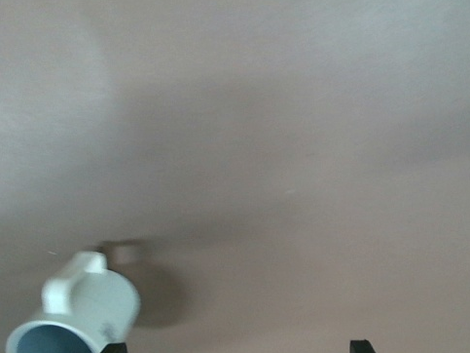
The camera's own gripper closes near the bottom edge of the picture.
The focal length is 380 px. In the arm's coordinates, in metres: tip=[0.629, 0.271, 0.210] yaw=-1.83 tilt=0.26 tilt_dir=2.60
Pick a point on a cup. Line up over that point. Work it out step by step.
Cup: pixel (91, 305)
Spot straight below the gripper: (268, 192)
Gap right in the picture ≈ -0.154 m
Gap up in the picture ≈ -0.083 m
Picture right, in the arm's axes = (cos(yaw), sin(yaw)) = (cos(-1.83), sin(-1.83)) = (-0.256, -0.967)
Picture up, in the arm's axes = (-sin(yaw), cos(yaw)) = (0.967, -0.256)
Move = gap right · picture right + gap up · picture up = -0.154 · (-0.256, -0.967) + (-0.083) · (0.967, -0.256) = (-0.041, 0.170) m
New position = tip + move = (0.629, 0.271) + (-0.041, 0.170) = (0.588, 0.441) m
Distance to move = √((-0.041)² + 0.170²) = 0.175 m
Already lined up (within 0.02 m)? 0.175 ≥ 0.02, so no
